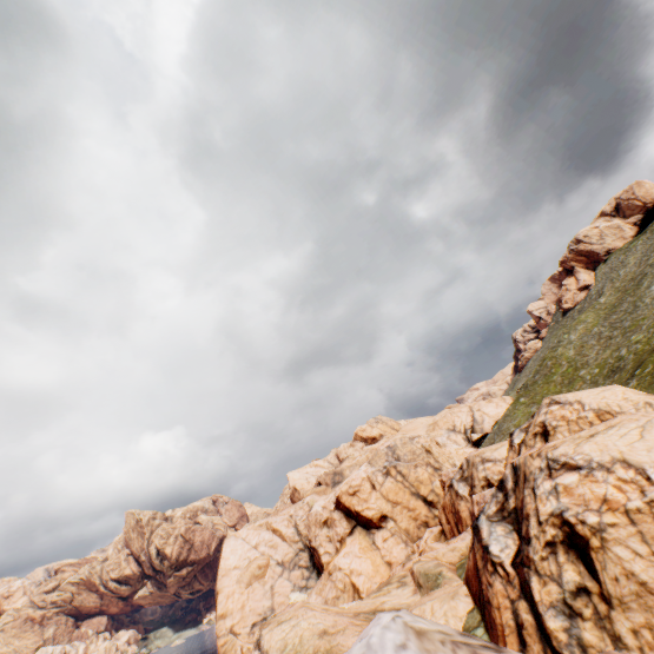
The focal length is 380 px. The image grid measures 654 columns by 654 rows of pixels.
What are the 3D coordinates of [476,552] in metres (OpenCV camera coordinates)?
(7.14, 10.78, 18.22)

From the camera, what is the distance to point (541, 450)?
16.7 m

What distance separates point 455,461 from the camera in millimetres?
70486

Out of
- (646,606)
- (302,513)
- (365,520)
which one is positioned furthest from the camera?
(302,513)

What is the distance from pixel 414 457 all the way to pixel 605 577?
189ft

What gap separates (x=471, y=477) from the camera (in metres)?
43.9

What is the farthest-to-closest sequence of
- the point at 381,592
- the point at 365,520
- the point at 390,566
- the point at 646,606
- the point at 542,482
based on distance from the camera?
the point at 365,520 → the point at 390,566 → the point at 381,592 → the point at 542,482 → the point at 646,606

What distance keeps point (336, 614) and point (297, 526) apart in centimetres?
4569

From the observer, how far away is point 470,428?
7890 centimetres

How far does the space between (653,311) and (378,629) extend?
71.7m

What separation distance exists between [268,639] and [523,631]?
20.4m

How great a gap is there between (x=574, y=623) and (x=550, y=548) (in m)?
2.16

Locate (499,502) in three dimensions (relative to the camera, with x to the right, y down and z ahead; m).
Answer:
(8.59, 8.80, 19.10)

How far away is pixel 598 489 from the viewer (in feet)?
44.5

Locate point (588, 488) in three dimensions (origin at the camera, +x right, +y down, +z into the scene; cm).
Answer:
(940, 582, 1382)

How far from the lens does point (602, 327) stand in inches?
2756

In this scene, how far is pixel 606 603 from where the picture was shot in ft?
40.0

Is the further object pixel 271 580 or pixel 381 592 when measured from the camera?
pixel 271 580

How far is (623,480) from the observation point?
43.0 feet

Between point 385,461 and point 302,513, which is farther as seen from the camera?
point 302,513

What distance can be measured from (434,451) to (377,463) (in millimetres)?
10989

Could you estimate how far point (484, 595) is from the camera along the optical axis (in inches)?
667

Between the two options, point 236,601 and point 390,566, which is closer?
point 390,566
